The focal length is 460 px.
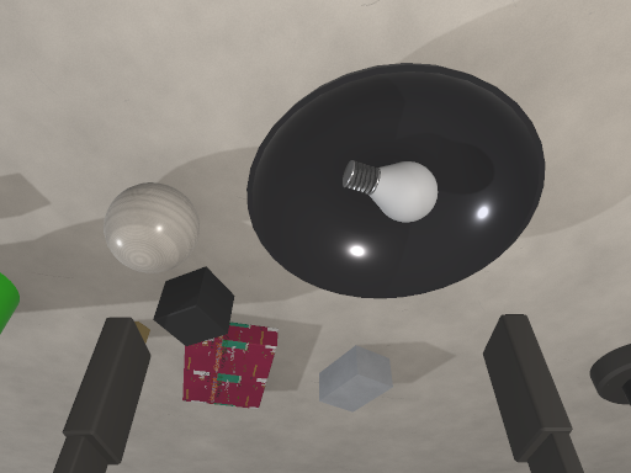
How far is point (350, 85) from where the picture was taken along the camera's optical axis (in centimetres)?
22.9

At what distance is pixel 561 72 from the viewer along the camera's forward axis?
24.4 centimetres

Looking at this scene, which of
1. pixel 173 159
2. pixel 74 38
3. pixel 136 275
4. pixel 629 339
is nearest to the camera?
pixel 74 38

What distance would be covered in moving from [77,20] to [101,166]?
0.296ft

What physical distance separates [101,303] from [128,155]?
0.162 metres

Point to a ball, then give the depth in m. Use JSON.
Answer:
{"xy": [152, 227], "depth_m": 0.260}

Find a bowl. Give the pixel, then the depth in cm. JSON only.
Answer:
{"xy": [385, 129], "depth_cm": 26.5}

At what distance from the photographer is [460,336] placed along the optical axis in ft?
1.359

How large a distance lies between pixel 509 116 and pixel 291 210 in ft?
0.443

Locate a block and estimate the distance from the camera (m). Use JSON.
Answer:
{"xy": [195, 307], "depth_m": 0.324}

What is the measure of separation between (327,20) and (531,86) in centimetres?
11.8

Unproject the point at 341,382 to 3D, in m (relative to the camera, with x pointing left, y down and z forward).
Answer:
(-0.024, 0.134, 0.419)

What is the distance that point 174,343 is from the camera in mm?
426

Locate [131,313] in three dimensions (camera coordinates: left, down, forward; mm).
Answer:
(160, 67, 395)

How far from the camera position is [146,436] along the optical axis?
22.41 inches

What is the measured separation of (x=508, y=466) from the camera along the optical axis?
624mm

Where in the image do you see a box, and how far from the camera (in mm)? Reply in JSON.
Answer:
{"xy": [231, 366], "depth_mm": 415}

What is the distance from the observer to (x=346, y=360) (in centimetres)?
42.7

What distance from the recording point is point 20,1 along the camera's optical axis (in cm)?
22.3

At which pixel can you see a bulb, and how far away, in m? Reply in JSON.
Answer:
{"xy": [394, 187], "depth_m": 0.257}

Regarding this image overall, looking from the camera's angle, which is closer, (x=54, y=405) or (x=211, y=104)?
(x=211, y=104)

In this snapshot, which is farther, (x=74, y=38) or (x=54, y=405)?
(x=54, y=405)
